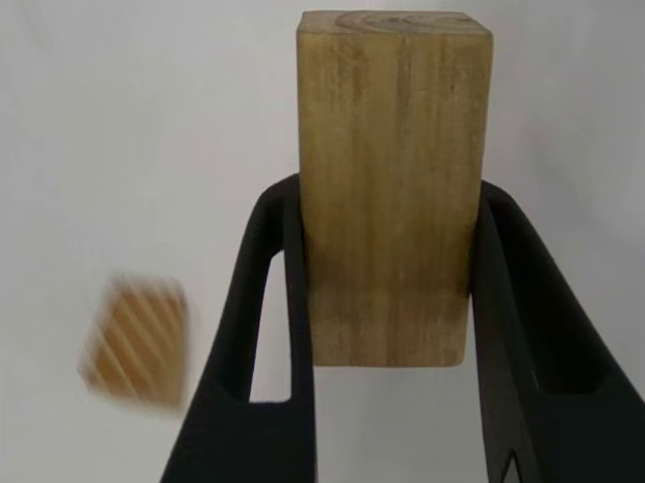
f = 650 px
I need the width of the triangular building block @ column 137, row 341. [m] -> 0.036
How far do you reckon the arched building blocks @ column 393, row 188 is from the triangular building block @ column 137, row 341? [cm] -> 14.8
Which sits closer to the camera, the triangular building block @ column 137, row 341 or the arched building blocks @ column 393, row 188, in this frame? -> arched building blocks
